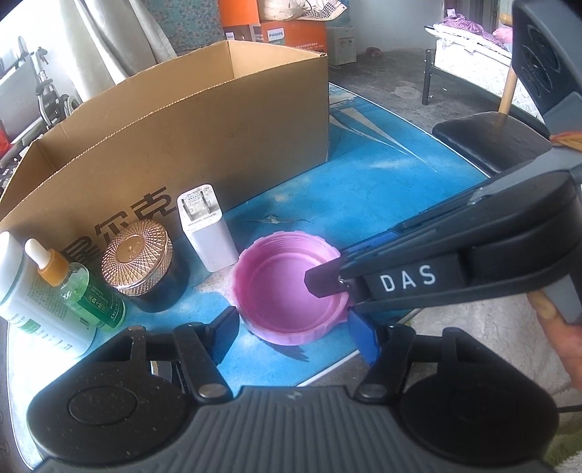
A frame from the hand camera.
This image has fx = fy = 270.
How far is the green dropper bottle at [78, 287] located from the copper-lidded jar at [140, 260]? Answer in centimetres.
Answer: 5
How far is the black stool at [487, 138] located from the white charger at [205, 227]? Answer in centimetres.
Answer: 53
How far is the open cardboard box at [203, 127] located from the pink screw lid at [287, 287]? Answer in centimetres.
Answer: 12
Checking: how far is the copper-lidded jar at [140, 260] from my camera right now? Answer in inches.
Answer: 6
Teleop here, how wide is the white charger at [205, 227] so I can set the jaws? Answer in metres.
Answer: 0.03
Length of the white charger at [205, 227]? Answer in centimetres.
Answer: 6
